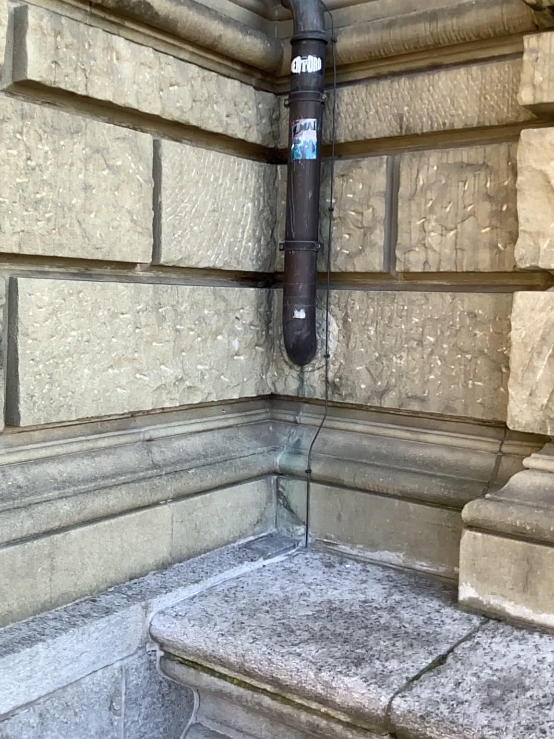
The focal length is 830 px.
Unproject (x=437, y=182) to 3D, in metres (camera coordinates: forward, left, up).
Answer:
(2.98, -0.58, 0.67)

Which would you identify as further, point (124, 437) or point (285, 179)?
point (285, 179)

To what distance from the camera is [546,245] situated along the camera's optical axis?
8.39 ft

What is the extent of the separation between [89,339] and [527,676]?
5.20 ft

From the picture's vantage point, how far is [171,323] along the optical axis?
2.96m

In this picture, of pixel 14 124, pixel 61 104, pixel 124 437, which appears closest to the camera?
pixel 14 124

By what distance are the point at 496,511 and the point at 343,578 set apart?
0.58 m

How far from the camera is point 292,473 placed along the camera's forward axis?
343 centimetres

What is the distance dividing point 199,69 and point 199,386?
46.5 inches

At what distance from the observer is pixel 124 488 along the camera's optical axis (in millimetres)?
2709

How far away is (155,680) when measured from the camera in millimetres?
2638

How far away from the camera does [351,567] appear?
299cm

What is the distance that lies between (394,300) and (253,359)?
65cm

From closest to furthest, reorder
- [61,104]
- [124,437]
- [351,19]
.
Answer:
[61,104]
[124,437]
[351,19]

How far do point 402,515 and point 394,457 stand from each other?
0.69 feet

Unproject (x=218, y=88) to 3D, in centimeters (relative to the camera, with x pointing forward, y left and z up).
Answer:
(310, 22, 107)

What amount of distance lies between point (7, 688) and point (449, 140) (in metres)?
2.24

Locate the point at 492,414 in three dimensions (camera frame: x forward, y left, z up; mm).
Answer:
(2926, -751, -154)

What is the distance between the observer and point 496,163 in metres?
2.85

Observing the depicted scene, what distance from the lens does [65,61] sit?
2468mm

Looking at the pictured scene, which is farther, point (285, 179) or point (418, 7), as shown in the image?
point (285, 179)

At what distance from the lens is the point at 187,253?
9.86ft

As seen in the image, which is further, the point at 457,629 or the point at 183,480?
the point at 183,480
